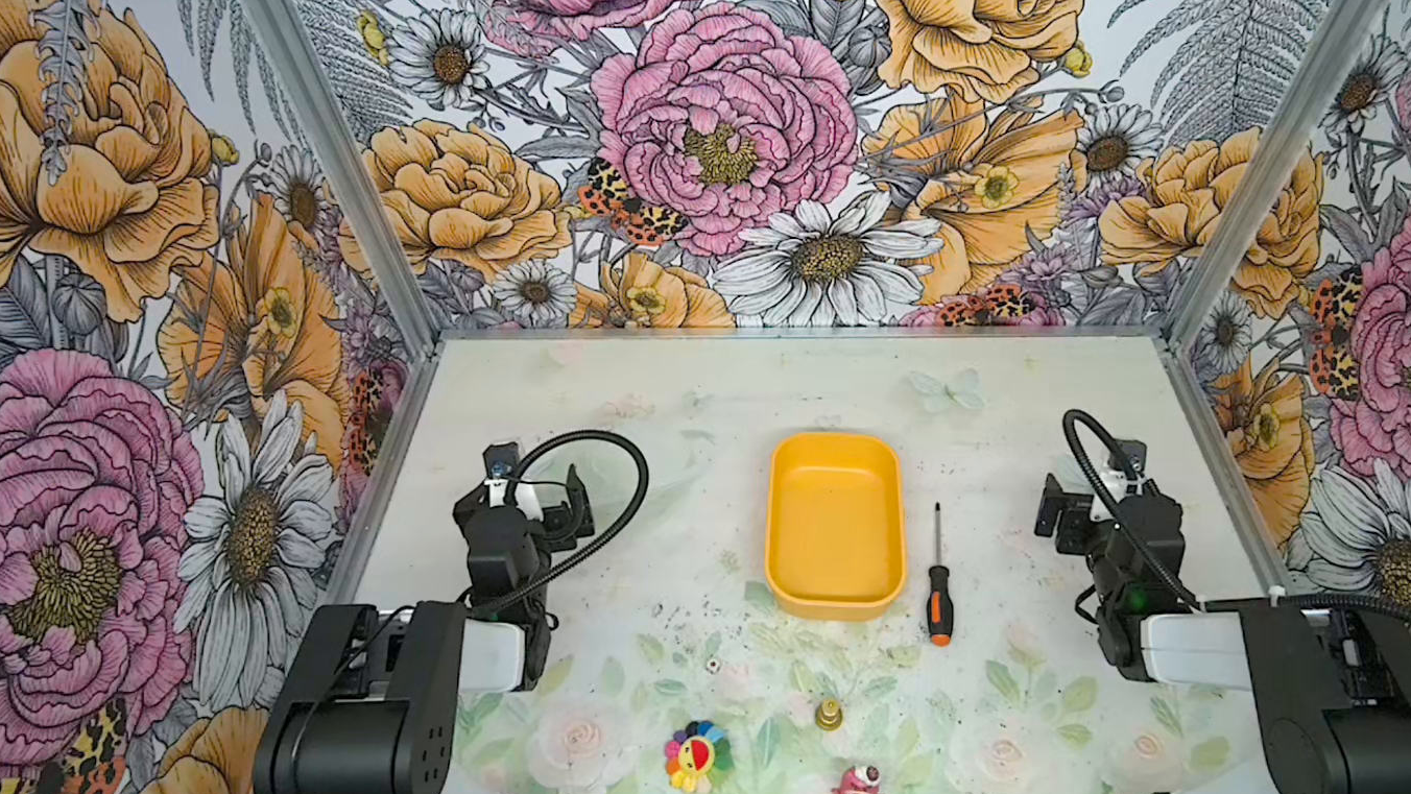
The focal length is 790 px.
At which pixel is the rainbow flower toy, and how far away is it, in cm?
(698, 755), 82.3 cm
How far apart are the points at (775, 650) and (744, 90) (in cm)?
67.5
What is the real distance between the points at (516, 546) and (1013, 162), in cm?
79.0
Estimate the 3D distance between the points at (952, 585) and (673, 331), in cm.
60.3
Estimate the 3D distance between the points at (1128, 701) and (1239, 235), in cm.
67.1
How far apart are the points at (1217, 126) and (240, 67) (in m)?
1.151
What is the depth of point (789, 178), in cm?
107.2
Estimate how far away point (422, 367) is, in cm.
125.8
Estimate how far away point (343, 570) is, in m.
1.032
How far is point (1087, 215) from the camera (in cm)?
112.0
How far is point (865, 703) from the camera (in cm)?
87.4
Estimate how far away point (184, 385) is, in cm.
76.4
